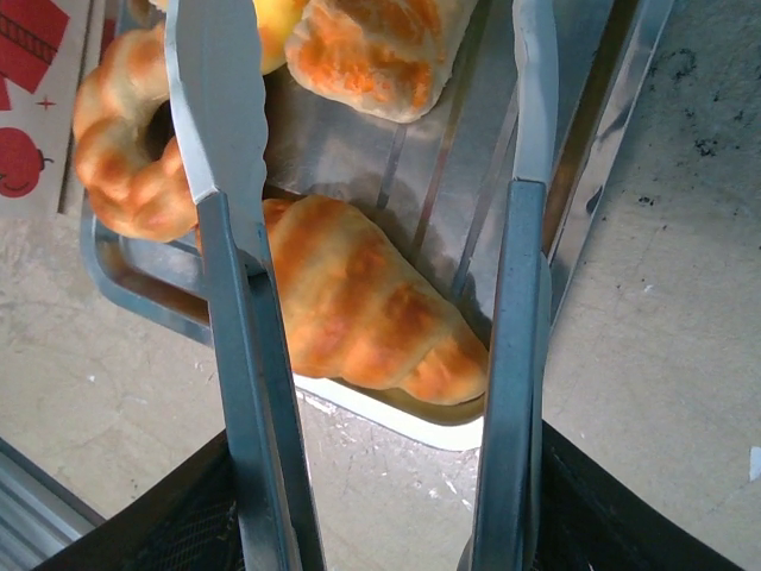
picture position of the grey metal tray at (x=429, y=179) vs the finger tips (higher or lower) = Higher
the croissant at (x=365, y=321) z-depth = 18.2 cm
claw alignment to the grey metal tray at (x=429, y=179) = Right by 1.8 cm / up by 1.9 cm
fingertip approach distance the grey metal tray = 13.3 cm
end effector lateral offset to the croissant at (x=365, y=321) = Left by 0.9 cm
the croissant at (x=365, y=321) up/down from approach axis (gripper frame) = Down by 2.4 cm
